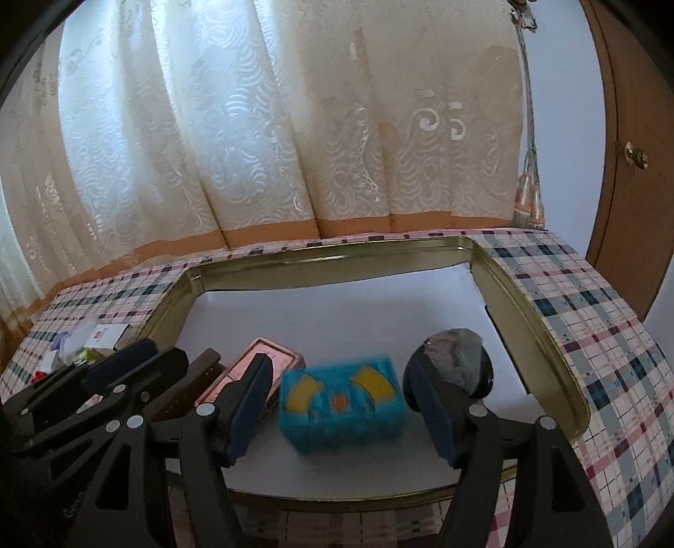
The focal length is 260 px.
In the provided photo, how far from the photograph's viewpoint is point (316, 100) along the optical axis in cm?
24.9

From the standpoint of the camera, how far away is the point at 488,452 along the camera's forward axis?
53 millimetres

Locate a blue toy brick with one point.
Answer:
[341, 405]

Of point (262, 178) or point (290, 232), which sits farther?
point (290, 232)

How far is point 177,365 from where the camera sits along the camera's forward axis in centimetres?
11.8

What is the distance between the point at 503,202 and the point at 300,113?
31.1 cm

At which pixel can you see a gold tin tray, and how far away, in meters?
[337, 261], 0.243 meters

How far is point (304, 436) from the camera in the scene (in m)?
0.12

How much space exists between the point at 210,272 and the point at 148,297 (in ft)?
0.52

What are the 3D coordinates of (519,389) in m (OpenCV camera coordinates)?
(0.123, 0.068, 0.137)

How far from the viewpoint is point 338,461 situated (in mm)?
124

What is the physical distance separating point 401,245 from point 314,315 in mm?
102

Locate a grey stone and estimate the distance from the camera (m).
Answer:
(455, 350), 0.123 m

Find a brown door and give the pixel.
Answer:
(632, 169)

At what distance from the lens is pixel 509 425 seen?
6.5cm

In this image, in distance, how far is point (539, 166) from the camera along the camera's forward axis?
0.31 meters

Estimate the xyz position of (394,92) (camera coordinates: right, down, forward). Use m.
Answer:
(0.064, -0.229, 0.231)

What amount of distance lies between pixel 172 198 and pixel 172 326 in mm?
225

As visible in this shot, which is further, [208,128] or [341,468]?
[208,128]

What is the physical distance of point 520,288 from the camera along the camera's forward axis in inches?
5.95

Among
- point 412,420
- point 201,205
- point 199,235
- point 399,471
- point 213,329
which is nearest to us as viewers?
point 399,471
